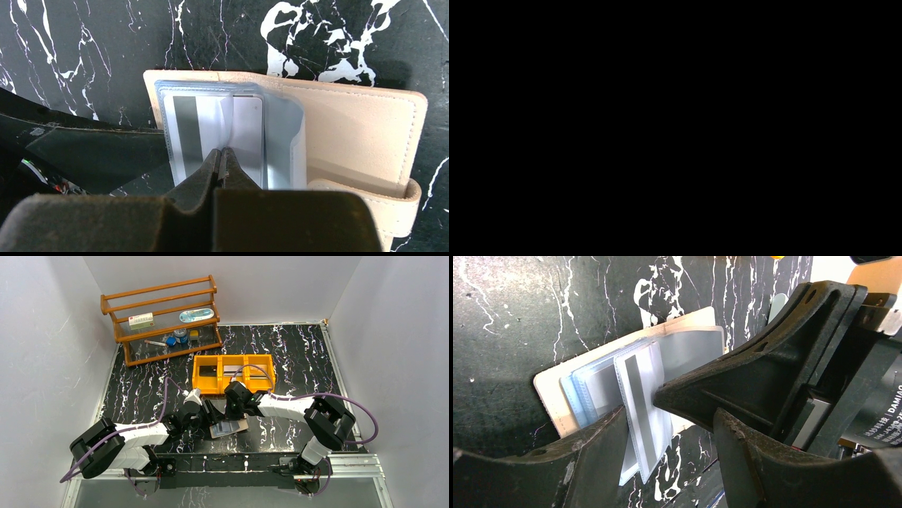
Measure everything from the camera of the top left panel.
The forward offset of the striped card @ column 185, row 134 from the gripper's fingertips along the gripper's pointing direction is 10 millimeters.
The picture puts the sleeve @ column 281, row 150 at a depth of 141 millimeters.
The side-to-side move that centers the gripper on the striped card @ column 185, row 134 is 21 millimeters left.
